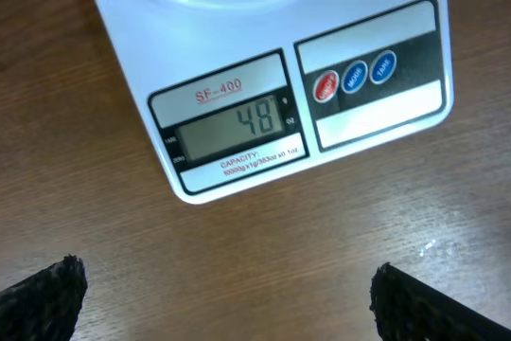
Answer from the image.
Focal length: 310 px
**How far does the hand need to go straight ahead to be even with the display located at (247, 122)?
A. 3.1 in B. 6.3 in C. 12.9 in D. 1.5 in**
A

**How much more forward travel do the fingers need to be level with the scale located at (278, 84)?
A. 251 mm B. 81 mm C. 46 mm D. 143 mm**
B

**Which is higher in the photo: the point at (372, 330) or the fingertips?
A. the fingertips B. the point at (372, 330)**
A

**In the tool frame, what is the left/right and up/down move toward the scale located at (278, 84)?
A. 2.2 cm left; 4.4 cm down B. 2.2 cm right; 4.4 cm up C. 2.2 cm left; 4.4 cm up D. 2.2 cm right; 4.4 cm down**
B

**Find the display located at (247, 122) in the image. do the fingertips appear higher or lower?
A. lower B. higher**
A

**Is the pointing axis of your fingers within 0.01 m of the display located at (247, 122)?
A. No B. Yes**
A

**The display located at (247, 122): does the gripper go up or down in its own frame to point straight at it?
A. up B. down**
A

